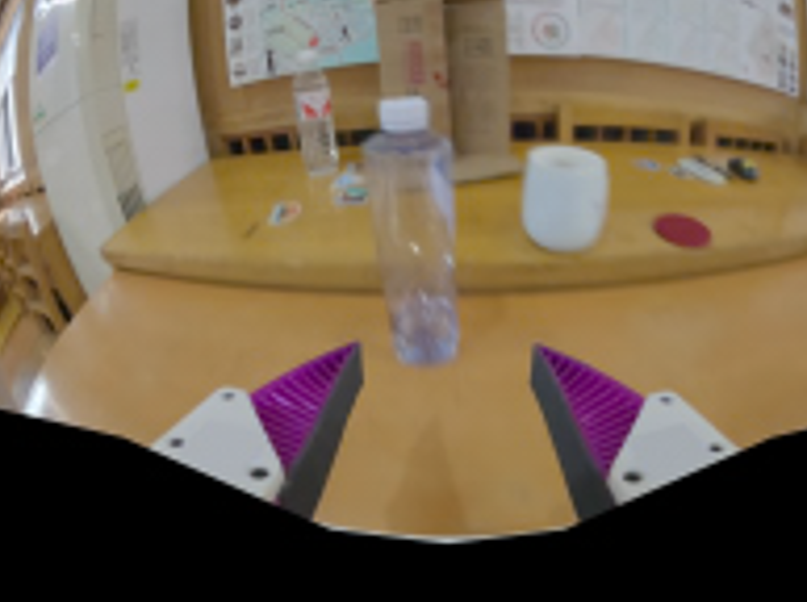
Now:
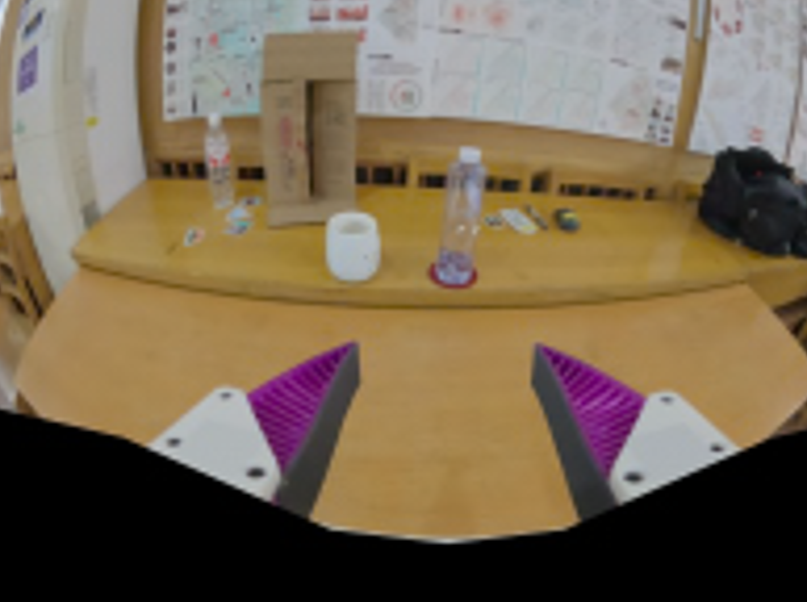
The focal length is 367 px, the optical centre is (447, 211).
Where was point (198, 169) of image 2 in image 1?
[279, 142]
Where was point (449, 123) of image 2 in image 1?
[598, 64]
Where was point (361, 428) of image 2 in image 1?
hidden
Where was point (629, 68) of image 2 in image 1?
[756, 10]
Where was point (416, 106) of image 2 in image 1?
[563, 43]
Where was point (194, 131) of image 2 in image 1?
[271, 96]
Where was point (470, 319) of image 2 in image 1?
[712, 289]
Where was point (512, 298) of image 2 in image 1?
[745, 257]
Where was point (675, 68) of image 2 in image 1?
[789, 14]
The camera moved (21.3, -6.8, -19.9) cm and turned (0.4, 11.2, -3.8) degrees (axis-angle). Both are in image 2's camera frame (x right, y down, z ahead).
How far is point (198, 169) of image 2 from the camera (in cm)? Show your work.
In image 1: (279, 142)
Lens distortion: too large to triangulate
Estimated depth ≈ 97.0 cm
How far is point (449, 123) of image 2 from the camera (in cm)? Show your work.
In image 1: (598, 64)
Lens distortion: too large to triangulate
Estimated depth ≈ 100.2 cm
